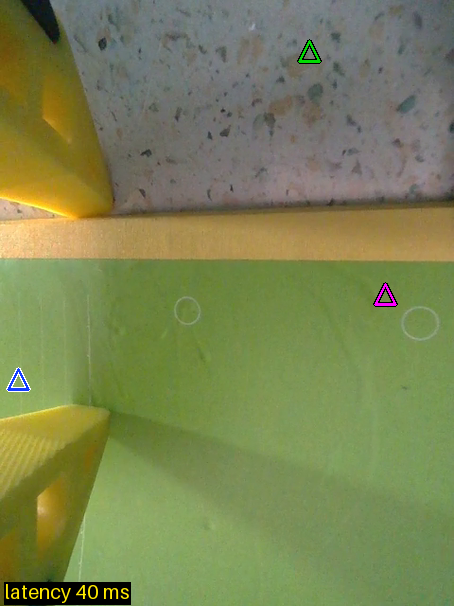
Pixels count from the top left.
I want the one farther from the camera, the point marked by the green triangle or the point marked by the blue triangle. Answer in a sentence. It's the point marked by the blue triangle.
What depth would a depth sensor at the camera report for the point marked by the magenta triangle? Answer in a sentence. It's 6.8 cm away.
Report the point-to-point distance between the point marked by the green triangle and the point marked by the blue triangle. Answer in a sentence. I get 10.5 cm.
